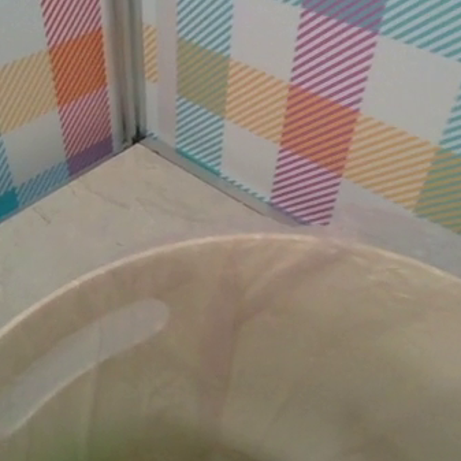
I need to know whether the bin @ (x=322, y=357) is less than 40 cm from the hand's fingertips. Yes.
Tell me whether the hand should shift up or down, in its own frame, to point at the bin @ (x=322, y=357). Down.
